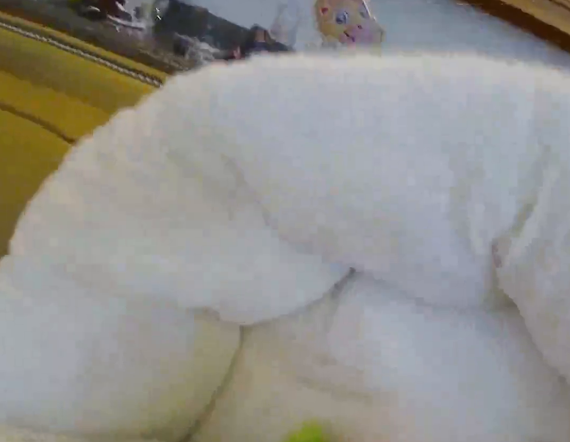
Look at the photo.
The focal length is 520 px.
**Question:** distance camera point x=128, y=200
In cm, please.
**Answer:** Approx. 28.6cm.

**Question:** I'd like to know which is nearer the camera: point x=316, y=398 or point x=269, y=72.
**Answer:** Point x=269, y=72.

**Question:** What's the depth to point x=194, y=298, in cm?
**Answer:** Approx. 31.6cm.

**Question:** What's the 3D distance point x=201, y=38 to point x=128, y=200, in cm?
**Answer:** Approx. 173.1cm.

